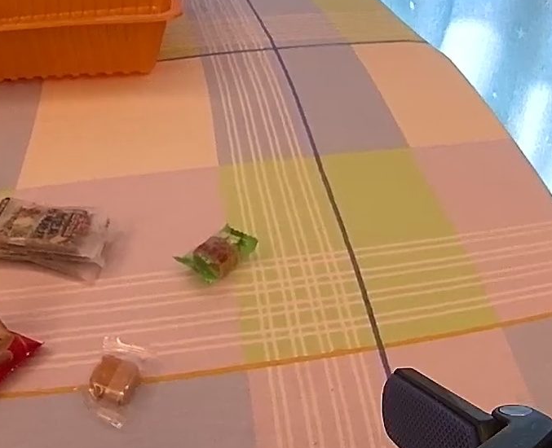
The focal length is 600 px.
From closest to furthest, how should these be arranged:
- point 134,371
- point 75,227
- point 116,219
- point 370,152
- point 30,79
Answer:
point 134,371
point 75,227
point 116,219
point 370,152
point 30,79

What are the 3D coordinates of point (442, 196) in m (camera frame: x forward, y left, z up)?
(0.414, -0.116, 0.019)

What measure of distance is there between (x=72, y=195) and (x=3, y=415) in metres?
0.173

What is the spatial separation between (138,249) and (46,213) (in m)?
0.061

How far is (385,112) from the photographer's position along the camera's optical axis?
492mm

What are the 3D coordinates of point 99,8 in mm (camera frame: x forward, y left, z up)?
(627, 190, 240)

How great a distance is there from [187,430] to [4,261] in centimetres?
16.4

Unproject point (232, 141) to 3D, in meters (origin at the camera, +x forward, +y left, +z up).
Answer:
(0.454, 0.032, 0.062)

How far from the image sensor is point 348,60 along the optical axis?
556mm

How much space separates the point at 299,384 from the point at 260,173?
173 mm

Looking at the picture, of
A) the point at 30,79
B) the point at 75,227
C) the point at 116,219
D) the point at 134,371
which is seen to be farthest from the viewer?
the point at 30,79

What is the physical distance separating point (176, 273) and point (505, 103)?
0.908 metres

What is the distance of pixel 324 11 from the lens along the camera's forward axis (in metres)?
0.641

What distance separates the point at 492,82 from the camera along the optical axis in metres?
1.068

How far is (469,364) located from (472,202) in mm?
137

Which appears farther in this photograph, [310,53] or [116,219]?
[310,53]

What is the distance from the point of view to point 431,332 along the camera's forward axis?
0.327 meters

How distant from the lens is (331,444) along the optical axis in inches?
10.83

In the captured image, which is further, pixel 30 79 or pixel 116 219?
pixel 30 79

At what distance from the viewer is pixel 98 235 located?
1.146ft

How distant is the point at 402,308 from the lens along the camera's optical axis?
340 mm

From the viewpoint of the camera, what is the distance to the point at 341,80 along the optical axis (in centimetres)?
53.0

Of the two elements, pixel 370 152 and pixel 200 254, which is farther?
pixel 370 152
